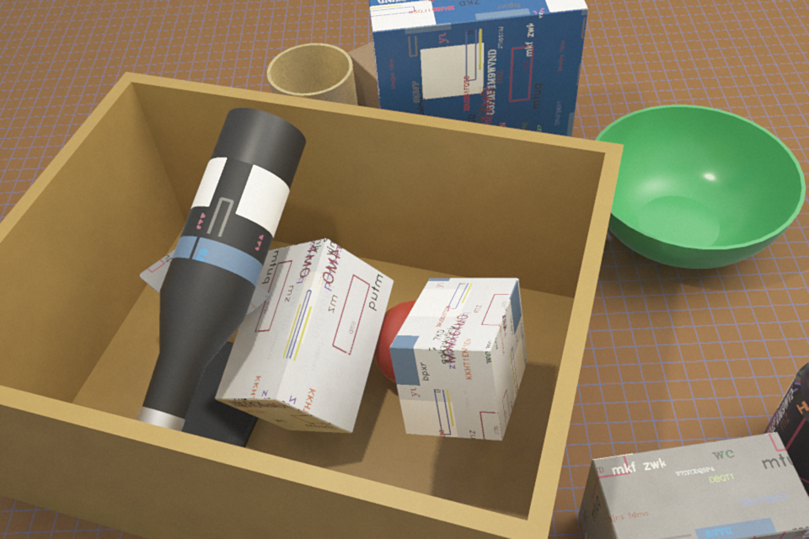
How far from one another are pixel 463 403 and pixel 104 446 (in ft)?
0.698

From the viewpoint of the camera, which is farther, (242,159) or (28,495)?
(28,495)

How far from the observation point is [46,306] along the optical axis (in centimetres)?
61.0

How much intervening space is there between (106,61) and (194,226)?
1.713 feet

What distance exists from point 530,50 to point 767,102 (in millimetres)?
376

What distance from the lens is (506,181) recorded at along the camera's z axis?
0.621 metres

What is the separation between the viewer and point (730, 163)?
0.759 meters

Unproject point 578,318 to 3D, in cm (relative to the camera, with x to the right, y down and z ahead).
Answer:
(10.3, 2.9, 48.2)

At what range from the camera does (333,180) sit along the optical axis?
0.678 metres

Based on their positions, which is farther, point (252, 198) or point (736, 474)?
point (252, 198)

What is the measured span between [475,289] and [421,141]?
13.2cm

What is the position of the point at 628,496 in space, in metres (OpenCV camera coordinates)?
(0.136, 0.138, 0.498)

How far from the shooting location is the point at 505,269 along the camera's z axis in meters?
0.699

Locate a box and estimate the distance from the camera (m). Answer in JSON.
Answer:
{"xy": [461, 358], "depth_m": 0.492}

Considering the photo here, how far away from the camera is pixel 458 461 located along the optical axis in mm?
609

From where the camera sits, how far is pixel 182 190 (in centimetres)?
74.8

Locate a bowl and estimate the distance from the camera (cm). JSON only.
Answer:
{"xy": [700, 185], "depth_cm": 77.1}

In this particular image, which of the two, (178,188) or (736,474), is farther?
(178,188)

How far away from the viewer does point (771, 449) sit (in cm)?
51.2
